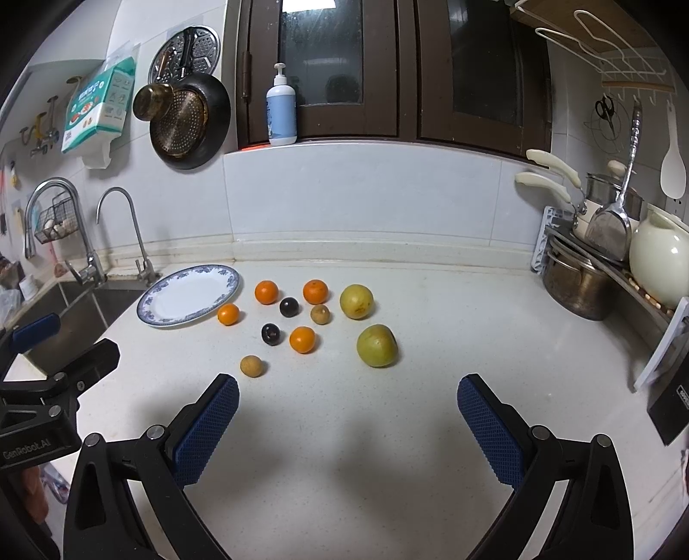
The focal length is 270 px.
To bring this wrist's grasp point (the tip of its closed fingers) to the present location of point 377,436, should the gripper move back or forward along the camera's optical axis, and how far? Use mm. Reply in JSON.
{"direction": "forward", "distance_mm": 103}

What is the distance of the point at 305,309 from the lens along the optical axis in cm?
41.6

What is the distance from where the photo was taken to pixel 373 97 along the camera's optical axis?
0.451 m

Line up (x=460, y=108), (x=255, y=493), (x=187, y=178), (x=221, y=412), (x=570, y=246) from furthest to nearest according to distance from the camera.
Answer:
(x=187, y=178), (x=460, y=108), (x=570, y=246), (x=255, y=493), (x=221, y=412)

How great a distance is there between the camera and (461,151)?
1.459ft

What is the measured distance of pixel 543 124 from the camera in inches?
16.38

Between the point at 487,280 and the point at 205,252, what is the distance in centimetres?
65.1

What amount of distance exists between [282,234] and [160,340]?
0.340 metres

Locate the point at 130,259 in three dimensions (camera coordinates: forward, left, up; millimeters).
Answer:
(598, 656, 112)

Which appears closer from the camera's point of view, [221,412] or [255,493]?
[221,412]

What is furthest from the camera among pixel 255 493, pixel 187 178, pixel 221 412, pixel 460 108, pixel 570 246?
pixel 187 178

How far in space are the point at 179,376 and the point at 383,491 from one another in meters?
0.278

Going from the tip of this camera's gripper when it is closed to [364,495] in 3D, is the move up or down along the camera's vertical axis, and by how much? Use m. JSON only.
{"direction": "down", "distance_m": 0.132}

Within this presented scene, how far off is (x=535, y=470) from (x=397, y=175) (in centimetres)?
52.2

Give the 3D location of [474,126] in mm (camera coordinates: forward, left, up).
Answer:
(457, -283, 382)

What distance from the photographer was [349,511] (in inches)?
6.53

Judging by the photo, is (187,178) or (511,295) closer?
(511,295)

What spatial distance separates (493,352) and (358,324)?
0.657 feet

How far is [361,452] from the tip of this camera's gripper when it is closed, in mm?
141

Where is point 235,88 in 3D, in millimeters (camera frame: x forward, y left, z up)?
(427, 257, 472)

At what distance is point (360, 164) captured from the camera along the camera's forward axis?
47.5 cm

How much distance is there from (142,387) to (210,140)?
18.43 inches

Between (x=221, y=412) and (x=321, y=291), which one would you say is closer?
(x=221, y=412)

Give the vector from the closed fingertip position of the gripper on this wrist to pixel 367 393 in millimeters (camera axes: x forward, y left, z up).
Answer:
(151, -21, -70)

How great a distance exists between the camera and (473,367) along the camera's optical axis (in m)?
0.306

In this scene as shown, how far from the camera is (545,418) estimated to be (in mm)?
222

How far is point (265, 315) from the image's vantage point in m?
0.404
